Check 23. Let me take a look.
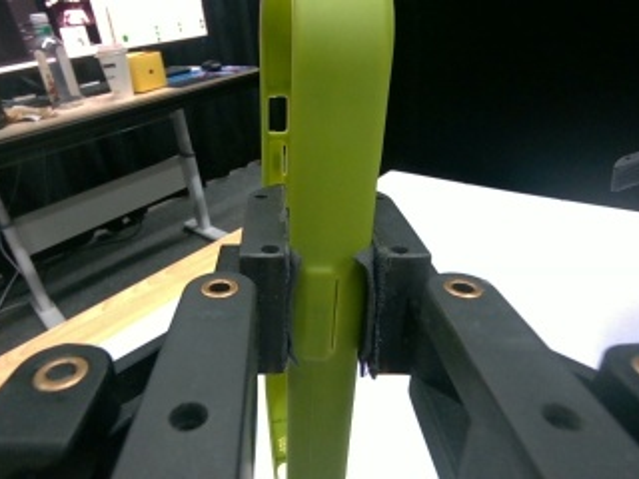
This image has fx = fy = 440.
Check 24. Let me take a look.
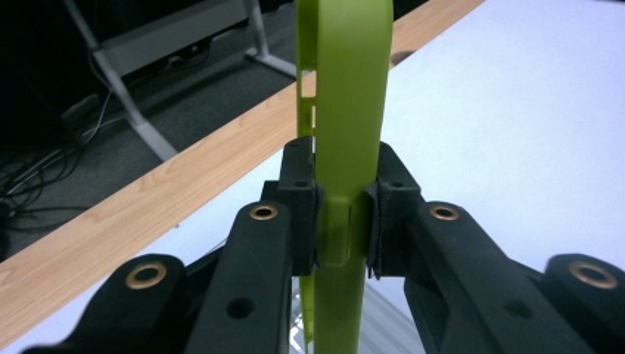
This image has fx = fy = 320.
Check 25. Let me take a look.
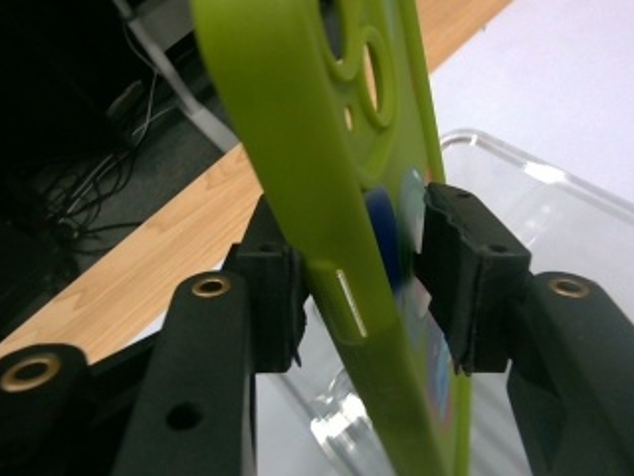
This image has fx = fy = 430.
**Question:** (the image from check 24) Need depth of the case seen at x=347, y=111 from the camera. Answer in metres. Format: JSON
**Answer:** {"result_m": 0.08}

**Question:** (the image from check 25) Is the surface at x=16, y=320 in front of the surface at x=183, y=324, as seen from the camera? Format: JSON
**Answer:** {"result": false}

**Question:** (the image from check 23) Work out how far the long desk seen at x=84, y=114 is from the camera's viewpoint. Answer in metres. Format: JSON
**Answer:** {"result_m": 1.07}

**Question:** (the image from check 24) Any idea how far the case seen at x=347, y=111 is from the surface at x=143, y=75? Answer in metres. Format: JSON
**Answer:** {"result_m": 2.02}

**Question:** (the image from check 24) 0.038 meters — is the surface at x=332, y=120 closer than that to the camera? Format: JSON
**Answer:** {"result": false}

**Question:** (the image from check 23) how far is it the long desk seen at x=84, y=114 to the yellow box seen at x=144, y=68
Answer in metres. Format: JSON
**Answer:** {"result_m": 0.29}

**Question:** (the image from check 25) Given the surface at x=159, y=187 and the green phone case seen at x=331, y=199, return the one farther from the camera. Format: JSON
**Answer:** {"result": "surface at x=159, y=187"}

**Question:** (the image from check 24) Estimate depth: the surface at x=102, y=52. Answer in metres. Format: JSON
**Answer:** {"result_m": 1.25}

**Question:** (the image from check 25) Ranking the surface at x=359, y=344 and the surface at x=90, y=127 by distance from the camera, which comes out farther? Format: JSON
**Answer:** {"result": "surface at x=90, y=127"}

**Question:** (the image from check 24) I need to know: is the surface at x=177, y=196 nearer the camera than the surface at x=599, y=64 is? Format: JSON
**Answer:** {"result": true}

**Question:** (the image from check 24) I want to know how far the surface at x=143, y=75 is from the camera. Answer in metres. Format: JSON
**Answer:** {"result_m": 1.77}

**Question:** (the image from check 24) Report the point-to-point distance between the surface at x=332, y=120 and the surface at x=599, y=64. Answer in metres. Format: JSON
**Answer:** {"result_m": 0.42}

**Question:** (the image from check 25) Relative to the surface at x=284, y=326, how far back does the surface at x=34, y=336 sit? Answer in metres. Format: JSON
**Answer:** {"result_m": 0.21}

